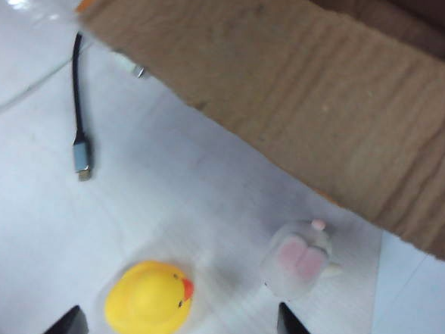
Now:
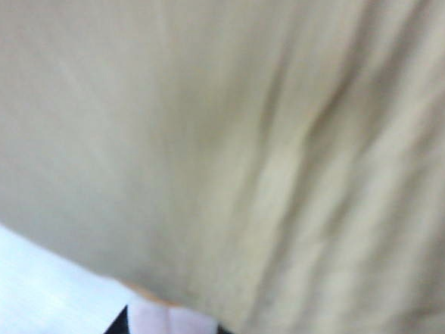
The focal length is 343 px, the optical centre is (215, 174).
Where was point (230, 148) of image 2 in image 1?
[385, 145]
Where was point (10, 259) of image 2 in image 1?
[177, 190]
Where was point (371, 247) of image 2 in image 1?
[438, 194]
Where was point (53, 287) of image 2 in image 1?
[202, 214]
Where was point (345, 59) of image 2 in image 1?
[443, 119]
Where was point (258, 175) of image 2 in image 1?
[395, 158]
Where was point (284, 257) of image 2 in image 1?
[398, 193]
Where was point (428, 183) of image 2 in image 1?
out of view
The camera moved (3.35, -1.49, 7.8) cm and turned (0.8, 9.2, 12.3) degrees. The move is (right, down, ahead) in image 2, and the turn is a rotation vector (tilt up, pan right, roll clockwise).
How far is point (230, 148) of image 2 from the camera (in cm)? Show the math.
Same point in image 1: (385, 145)
Lens distortion: small
Without the rotation = (385, 145) rotated by (-0.8, -9.2, -12.3) degrees = (312, 124)
Disparity in x = 312 - 230 = 82 px
Pixels from centre = 312 - 215 = 97 px
Depth = (focal length * move right - pixels from centre * move ahead) / disparity = (343 * 3.35 - 97 * 7.8) / 82 = (1149.05 - 756.6) / 82 = 392.45 / 82 = 4.8 cm
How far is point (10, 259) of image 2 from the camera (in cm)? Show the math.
Same point in image 1: (177, 190)
Lens distortion: small
Without the rotation = (177, 190) rotated by (-0.8, -9.2, -12.3) degrees = (125, 209)
Disparity in x = 125 - 10 = 115 px
Pixels from centre = 125 - 215 = -90 px
Depth = (focal length * move right - pixels from centre * move ahead) / disparity = (343 * 3.35 - (-90) * 7.8) / 115 = (1149.05 - (-702)) / 115 = 1851.05 / 115 = 16.1 cm
